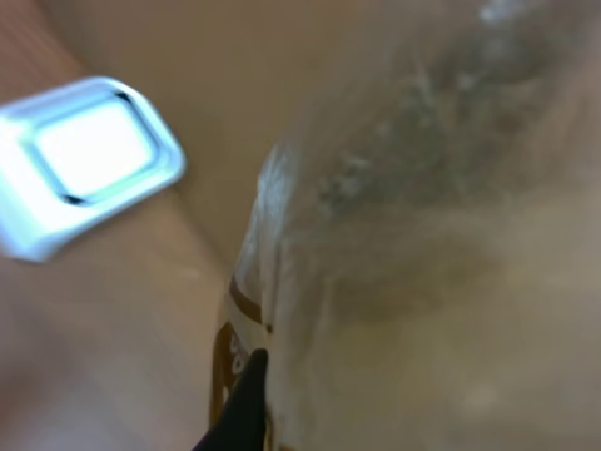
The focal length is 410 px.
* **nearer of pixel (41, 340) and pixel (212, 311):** pixel (41, 340)
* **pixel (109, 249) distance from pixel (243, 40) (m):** 0.204
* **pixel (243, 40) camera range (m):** 0.305
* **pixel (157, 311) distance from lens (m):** 0.352
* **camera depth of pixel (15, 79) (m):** 0.346
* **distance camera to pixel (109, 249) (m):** 0.344
